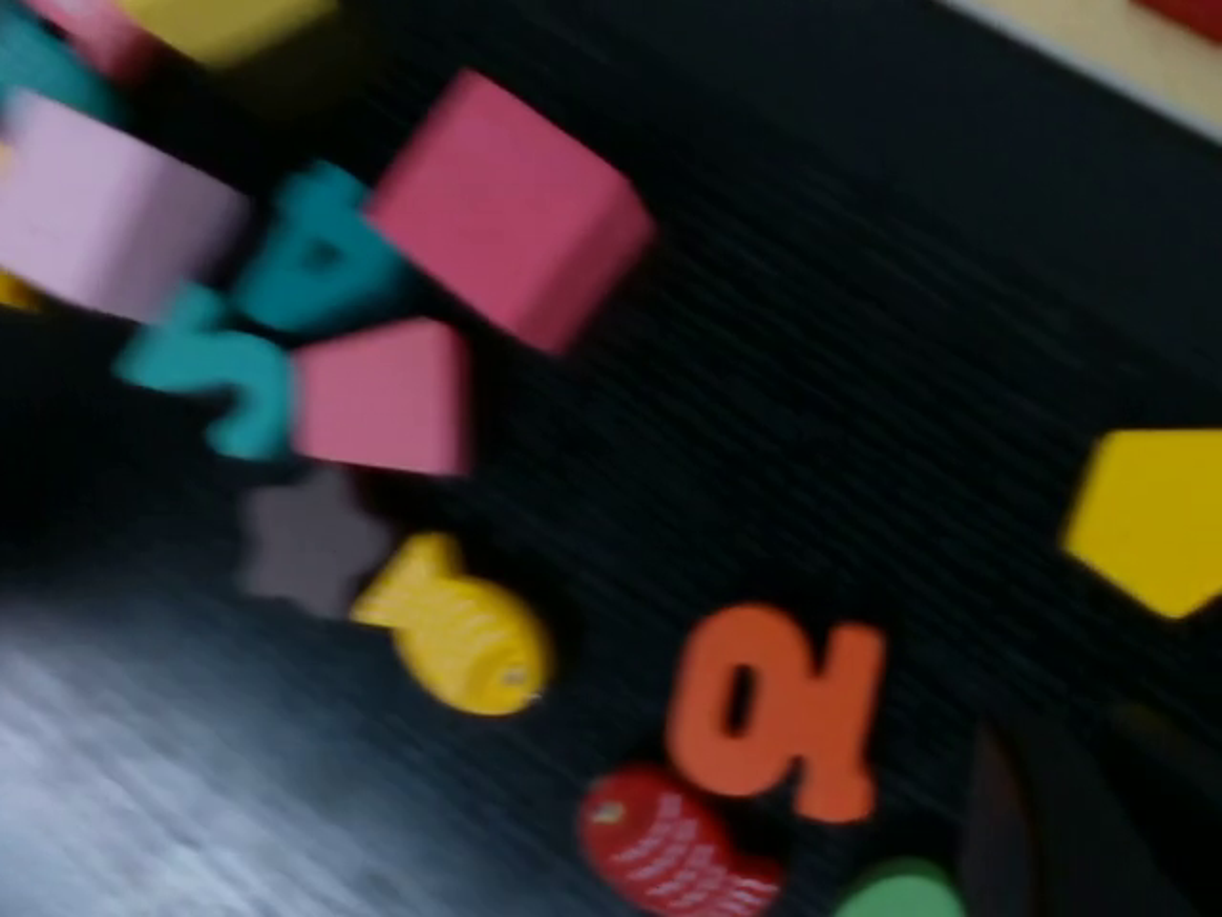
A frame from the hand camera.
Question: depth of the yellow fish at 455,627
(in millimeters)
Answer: Around 263 mm.

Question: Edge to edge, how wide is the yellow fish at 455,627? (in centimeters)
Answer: 3.0 cm or so.

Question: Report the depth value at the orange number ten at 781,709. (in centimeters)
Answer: That's 24.9 cm.

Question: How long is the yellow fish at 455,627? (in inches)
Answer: Probably 1.8 in.

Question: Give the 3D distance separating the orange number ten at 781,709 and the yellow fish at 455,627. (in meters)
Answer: That's roughly 0.075 m.

